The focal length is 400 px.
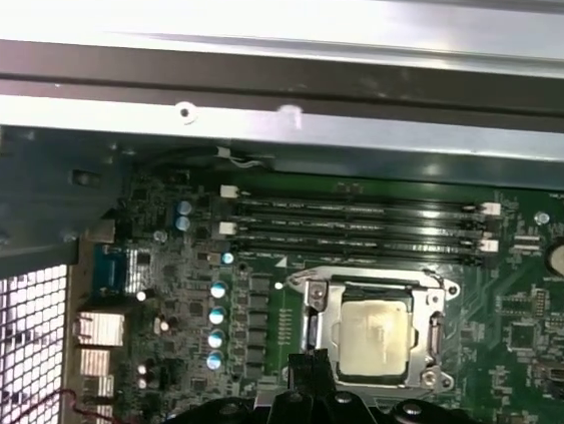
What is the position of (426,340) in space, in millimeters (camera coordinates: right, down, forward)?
(84, 74, 229)

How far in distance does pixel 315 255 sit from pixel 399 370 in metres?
0.082

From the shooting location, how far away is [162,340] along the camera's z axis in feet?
0.770

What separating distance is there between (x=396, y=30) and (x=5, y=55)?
237 millimetres

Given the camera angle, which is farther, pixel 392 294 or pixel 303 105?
pixel 392 294

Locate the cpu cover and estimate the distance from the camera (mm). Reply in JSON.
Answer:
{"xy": [374, 338], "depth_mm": 227}

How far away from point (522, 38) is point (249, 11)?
0.598ft

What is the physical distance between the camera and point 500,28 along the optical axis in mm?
262

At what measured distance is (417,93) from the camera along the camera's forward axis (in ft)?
0.281

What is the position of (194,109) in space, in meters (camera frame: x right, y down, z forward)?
(-0.019, -0.022, 0.087)

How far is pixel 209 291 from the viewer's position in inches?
9.25

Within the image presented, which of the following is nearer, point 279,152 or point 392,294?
point 279,152

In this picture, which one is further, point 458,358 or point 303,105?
point 458,358

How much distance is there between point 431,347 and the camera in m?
0.230

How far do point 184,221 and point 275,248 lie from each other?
2.15 inches

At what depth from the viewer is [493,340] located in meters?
0.236

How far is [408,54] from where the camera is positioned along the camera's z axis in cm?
26.2

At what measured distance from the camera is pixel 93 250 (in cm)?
22.1
